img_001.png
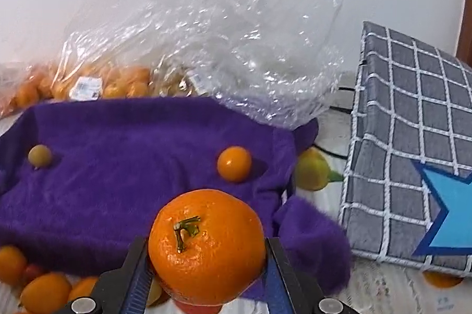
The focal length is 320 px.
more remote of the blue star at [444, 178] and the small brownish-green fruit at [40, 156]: small brownish-green fruit
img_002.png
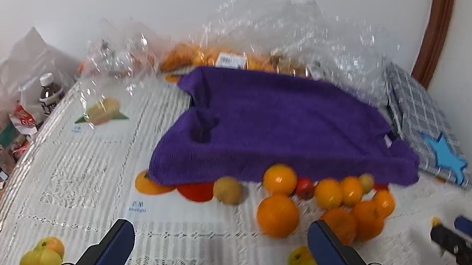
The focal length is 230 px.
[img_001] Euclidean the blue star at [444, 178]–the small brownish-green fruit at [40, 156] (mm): 423
